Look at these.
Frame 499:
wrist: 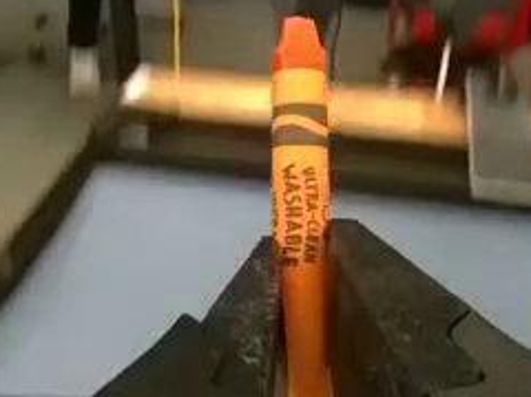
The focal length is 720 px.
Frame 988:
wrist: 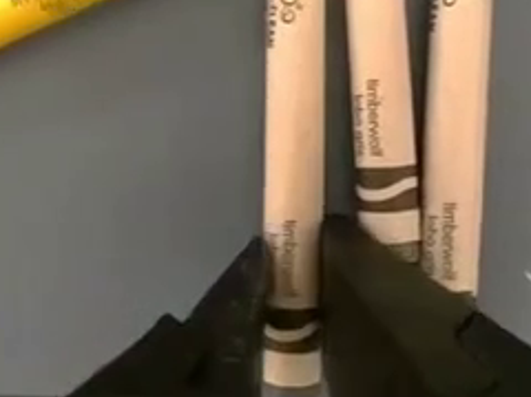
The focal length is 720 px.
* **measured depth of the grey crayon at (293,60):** 0.1 m
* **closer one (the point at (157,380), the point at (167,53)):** the point at (157,380)
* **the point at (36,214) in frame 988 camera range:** 0.1 m
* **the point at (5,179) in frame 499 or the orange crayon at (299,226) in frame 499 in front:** the orange crayon at (299,226) in frame 499
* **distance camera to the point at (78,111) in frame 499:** 2.3 m
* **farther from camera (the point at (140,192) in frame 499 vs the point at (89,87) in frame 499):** the point at (89,87) in frame 499
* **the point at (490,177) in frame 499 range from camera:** 0.5 m
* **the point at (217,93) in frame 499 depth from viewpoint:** 0.6 m
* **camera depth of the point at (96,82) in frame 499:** 2.4 m
